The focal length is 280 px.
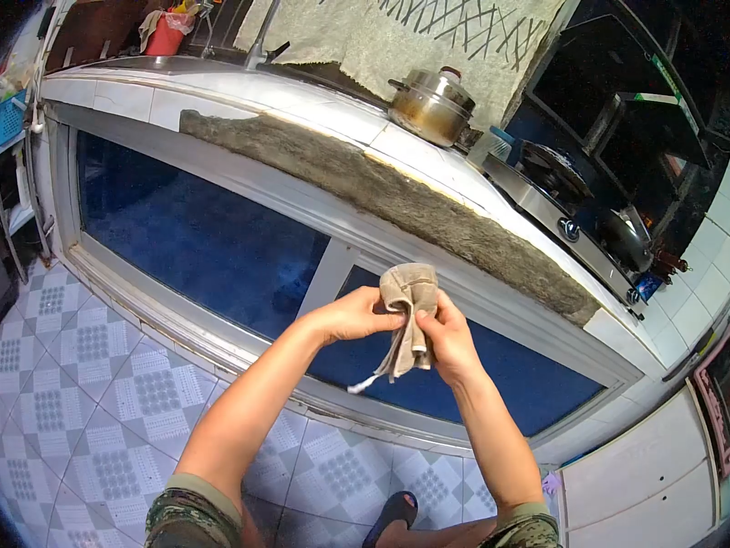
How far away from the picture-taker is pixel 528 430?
31.00 inches

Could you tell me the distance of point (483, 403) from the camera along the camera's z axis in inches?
11.93

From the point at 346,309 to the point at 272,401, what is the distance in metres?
0.138

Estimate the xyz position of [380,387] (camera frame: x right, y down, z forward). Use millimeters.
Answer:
(41, 310, 723)

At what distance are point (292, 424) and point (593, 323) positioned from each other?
84.6 centimetres

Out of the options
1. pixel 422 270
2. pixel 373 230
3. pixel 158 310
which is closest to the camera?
pixel 422 270

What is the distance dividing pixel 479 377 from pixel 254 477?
661mm

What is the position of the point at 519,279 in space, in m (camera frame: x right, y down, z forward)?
(0.252, 0.007, 0.411)

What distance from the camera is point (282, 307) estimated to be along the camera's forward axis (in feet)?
2.163

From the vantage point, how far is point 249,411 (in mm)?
241

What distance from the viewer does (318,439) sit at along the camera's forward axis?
2.449 feet

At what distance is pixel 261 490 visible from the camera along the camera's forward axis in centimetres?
54.5

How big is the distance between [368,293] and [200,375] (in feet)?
2.240

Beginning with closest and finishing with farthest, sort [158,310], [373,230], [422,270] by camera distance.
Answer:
[422,270] → [373,230] → [158,310]

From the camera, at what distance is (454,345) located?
0.324 metres

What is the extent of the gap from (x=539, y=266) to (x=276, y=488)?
0.810 m

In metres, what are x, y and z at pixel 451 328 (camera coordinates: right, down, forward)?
(0.108, 0.067, 0.334)

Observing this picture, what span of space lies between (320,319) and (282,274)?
342 millimetres

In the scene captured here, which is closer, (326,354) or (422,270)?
(422,270)

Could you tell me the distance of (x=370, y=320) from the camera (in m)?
0.335

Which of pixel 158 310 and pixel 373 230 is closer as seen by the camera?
pixel 373 230

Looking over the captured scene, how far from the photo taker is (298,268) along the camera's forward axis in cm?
60.0
